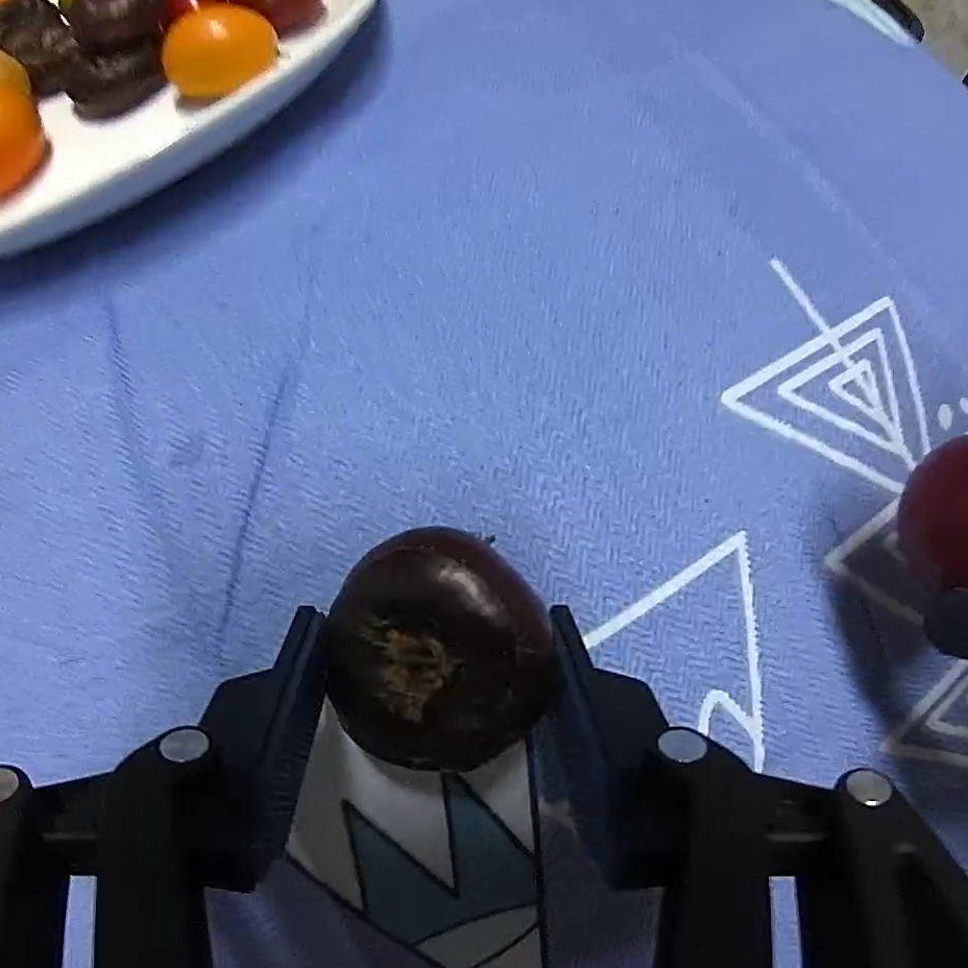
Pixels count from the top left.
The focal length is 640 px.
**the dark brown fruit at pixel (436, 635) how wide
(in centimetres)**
4.1 centimetres.

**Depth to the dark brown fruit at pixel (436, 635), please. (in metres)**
0.100 metres.

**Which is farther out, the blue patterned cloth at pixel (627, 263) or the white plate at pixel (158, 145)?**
The blue patterned cloth.

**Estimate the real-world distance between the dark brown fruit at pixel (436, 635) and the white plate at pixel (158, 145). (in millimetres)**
145 millimetres.

